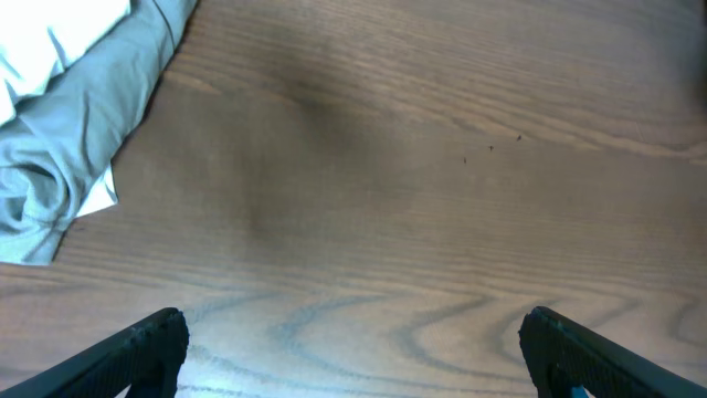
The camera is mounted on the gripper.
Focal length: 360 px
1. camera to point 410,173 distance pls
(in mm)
About 371 millimetres from the camera.
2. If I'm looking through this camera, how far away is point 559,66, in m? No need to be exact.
It's roughly 0.45 metres from the lens.
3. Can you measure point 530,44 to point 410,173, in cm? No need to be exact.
24 centimetres
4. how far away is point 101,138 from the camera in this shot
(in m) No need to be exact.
That's 0.27 metres.
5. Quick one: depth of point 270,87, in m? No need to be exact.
Somewhere near 0.35 metres.
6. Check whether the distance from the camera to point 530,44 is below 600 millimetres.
yes
